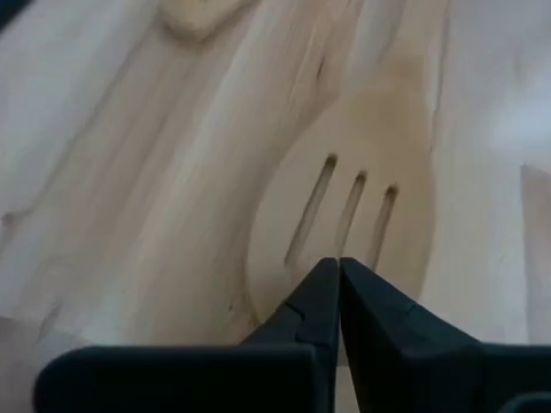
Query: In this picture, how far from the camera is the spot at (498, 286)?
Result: 129 millimeters
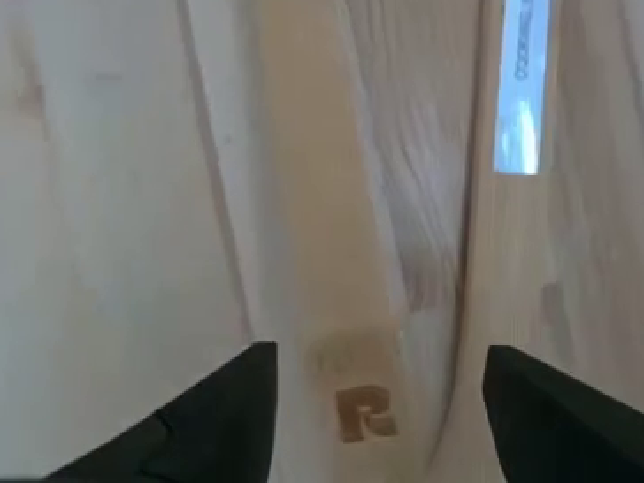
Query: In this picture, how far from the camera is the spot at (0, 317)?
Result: 156 millimeters
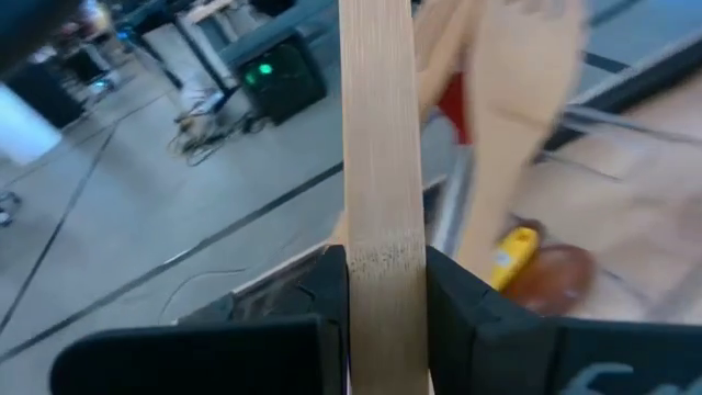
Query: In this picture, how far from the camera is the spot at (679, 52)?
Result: 309 millimeters
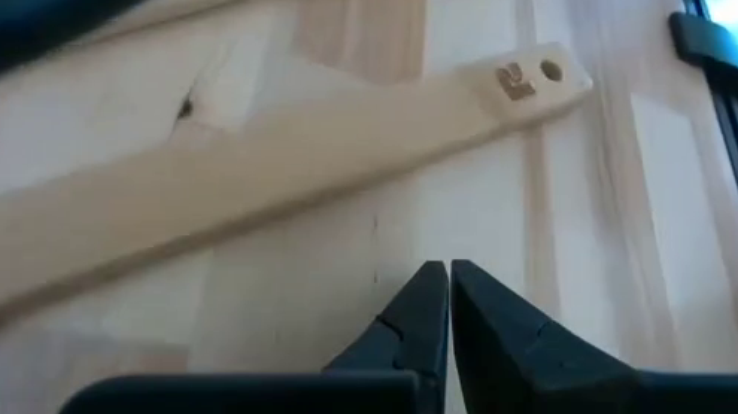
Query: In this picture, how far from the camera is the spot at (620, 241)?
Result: 141 millimeters
